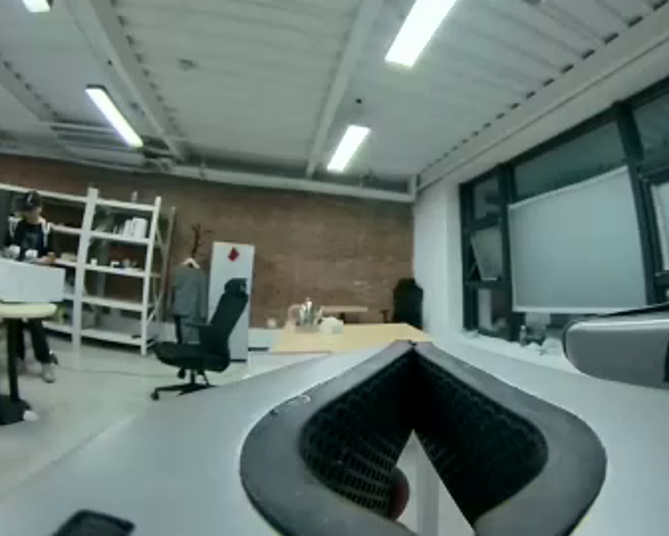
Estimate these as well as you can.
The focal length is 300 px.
Out of the spot at (274, 8) and the spot at (255, 189), which one is the farther away? Answer: the spot at (255, 189)
Depth ordering question: the spot at (288, 161) in front of the spot at (608, 300) relative to the camera? (yes/no) Answer: no
Find out if the spot at (233, 28) is farther than 400 cm from the camera
(yes/no) Answer: no
I want to know how far the spot at (427, 56) is from the camera. I need it in centimetres. Roughly is fine. Answer: 189 cm
Let me know the depth of the spot at (411, 316). I need it in centimetres. Roughly is fine. Answer: 466 cm
What's the spatial distance between the spot at (608, 300) and the spot at (411, 316)? I need it in centimetres. Roughly is fine. Answer: 295 cm
how far away is the spot at (274, 8) from the spot at (255, 189)
I need it in centimetres. Roughly is fine. Answer: 315 cm
